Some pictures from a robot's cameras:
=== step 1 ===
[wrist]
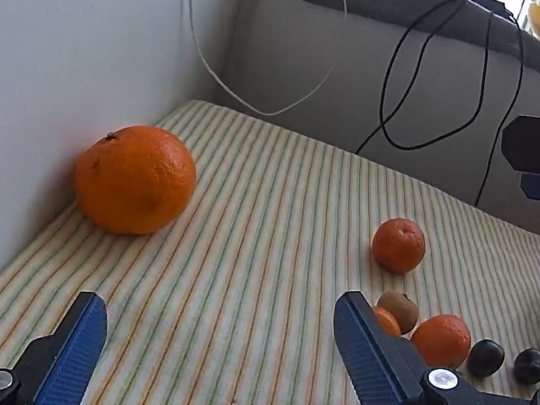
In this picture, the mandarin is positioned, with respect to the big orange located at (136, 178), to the right.
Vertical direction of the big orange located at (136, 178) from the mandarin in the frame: up
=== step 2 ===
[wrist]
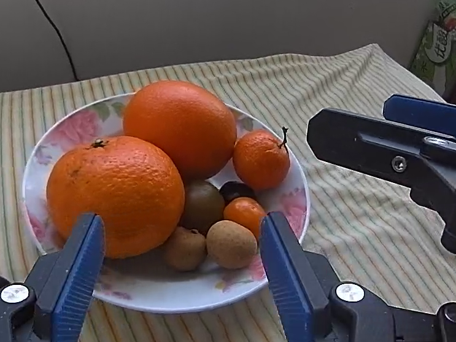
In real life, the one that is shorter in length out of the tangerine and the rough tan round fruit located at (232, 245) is the rough tan round fruit.
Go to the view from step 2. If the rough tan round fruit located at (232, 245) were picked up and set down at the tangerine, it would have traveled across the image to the left.
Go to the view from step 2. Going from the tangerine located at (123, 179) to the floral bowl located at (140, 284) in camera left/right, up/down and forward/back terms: 1 centimeter to the right, 6 centimeters down and 1 centimeter forward.
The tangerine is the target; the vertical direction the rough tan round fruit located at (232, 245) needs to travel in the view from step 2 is up.
